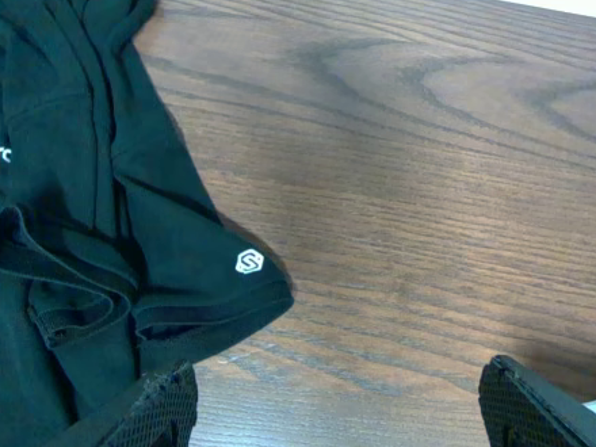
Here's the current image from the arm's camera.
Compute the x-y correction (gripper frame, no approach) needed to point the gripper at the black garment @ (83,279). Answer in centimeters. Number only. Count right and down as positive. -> [-15, 7]
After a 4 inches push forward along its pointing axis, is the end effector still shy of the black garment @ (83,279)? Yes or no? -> Yes
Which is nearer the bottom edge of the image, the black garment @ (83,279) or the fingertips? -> The fingertips
